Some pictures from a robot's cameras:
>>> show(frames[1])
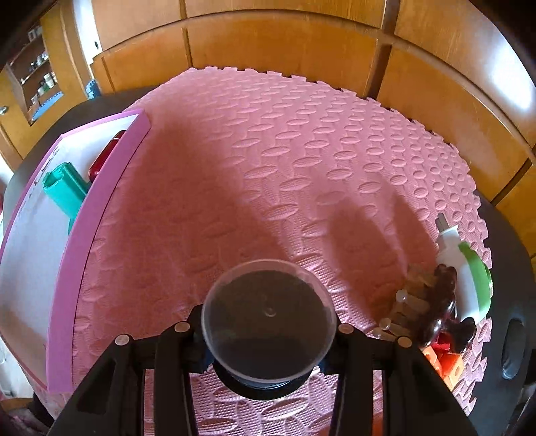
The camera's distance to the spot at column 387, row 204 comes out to 16 cm.
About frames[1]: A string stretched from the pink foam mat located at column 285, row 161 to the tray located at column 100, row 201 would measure 18 cm.
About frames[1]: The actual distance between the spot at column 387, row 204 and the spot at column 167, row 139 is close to 24 cm.
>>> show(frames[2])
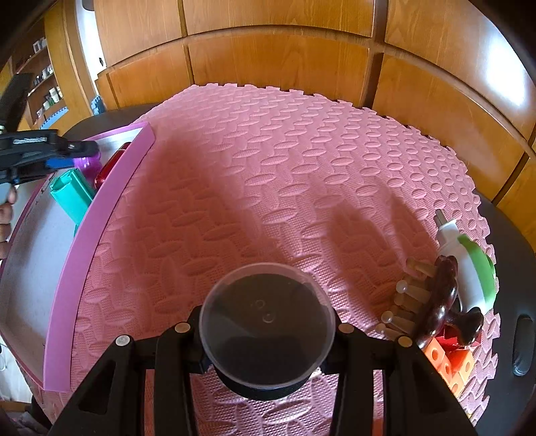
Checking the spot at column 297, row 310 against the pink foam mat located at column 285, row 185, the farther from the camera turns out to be the pink foam mat located at column 285, row 185.
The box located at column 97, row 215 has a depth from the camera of 14 cm.
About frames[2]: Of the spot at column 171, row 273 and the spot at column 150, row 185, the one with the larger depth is the spot at column 150, row 185.
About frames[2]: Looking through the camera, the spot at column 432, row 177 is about 19 cm away.
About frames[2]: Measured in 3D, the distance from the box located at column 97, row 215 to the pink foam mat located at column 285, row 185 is 17 cm.
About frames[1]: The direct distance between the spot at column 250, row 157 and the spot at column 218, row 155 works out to 3 cm.
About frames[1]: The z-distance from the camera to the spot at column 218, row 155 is 18 cm.
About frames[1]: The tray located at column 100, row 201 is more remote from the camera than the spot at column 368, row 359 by 9 cm.
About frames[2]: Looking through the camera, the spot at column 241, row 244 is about 15 cm away.
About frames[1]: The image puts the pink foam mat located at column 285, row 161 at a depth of 18 cm.
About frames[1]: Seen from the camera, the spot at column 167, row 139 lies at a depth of 20 cm.
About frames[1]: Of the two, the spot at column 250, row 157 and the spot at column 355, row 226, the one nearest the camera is the spot at column 355, row 226.
